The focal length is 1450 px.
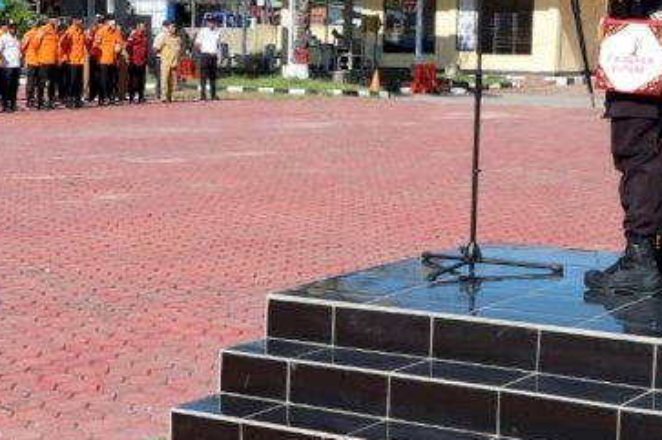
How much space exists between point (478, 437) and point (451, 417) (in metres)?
0.17

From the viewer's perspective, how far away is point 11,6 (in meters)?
38.5

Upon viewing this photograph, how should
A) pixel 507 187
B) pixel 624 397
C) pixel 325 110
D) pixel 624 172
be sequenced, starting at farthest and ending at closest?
pixel 325 110 > pixel 507 187 > pixel 624 172 > pixel 624 397

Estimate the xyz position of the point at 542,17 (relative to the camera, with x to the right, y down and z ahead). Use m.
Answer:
(6.37, -6.12, 44.29)

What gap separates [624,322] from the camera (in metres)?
5.73

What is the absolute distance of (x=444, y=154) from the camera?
19.1 m

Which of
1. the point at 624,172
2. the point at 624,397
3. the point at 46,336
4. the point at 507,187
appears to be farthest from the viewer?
the point at 507,187

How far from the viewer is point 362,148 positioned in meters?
19.8

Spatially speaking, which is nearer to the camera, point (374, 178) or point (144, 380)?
point (144, 380)

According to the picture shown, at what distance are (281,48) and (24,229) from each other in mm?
34465

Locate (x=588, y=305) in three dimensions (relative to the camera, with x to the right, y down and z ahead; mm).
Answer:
(1062, 354, 6120)

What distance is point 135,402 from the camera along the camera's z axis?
6.28 metres

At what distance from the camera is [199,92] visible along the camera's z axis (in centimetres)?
3234

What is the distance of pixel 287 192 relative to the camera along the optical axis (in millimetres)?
14264

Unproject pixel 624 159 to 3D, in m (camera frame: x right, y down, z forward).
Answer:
(1.23, -0.25, 6.19)

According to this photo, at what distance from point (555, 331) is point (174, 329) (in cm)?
276

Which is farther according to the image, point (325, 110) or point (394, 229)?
point (325, 110)

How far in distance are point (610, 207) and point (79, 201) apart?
16.0 ft

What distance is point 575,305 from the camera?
6116 millimetres

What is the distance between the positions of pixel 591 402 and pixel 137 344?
291 centimetres

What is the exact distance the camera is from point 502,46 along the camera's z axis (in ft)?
149

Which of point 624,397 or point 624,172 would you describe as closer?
point 624,397

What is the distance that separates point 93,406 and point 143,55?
23966 mm
